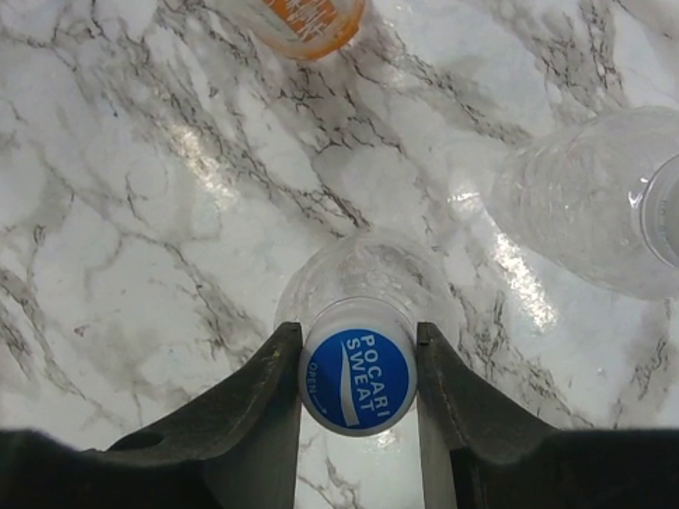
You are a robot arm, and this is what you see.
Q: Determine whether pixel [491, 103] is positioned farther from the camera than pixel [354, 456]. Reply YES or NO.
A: NO
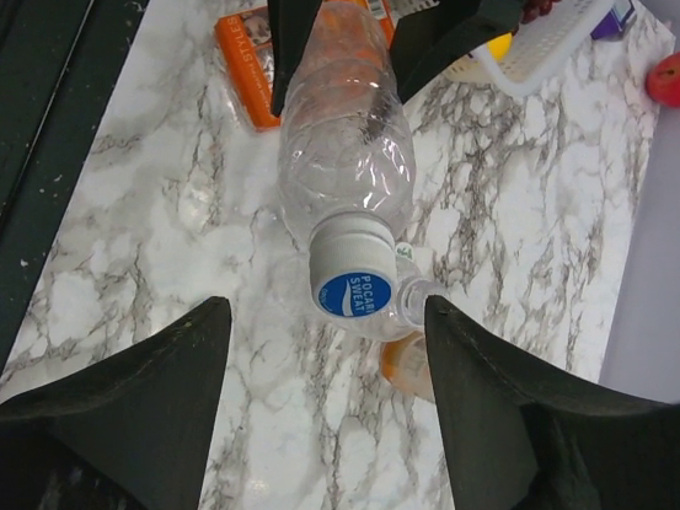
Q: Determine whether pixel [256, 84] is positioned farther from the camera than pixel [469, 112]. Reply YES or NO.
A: NO
